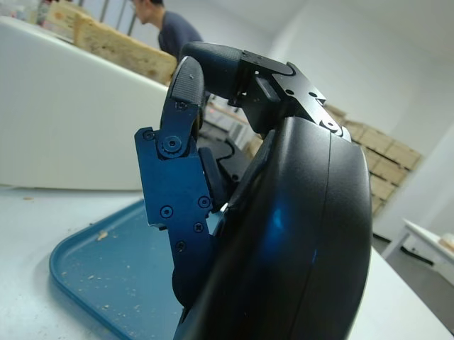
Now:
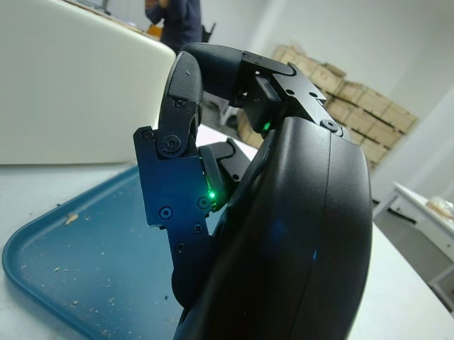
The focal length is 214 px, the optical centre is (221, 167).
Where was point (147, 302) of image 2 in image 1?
[167, 312]
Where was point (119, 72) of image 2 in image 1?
[149, 115]
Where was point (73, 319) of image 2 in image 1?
[105, 320]
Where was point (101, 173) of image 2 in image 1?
[126, 199]
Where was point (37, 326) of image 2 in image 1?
[74, 325]
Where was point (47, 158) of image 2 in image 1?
[83, 184]
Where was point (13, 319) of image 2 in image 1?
[54, 317]
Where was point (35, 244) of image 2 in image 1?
[74, 254]
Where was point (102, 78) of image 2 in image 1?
[136, 119]
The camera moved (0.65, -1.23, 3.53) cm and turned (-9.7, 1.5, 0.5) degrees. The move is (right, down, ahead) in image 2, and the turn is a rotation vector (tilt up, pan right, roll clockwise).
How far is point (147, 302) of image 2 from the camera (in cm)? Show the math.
Same point in image 1: (167, 312)
Lens distortion: small
With the camera's turn undone = (167, 312) rotated by (9.7, -1.5, -0.5) degrees = (167, 265)
Parallax in y = 265 - 302 = -37 px
Pixels from centre = 265 - 167 = 98 px
Depth = (focal length * move down - pixels from centre * move ahead) / parallax = (214 * (-1.23) - 98 * 3.53) / (-37) = (-263.22 - 345.94) / (-37) = -609.16 / (-37) = 16.5 cm
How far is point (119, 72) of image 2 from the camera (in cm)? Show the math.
Same point in image 1: (149, 115)
Lens distortion: small
With the camera's turn undone = (149, 115) rotated by (9.7, -1.5, -0.5) degrees = (138, 75)
Parallax in x = 138 - 119 = 19 px
Pixels from centre = 138 - 221 = -83 px
Depth = (focal length * move right - pixels from centre * move ahead) / parallax = (214 * 0.65 - (-83) * 3.53) / 19 = (139.1 - (-292.99)) / 19 = 432.09 / 19 = 22.7 cm
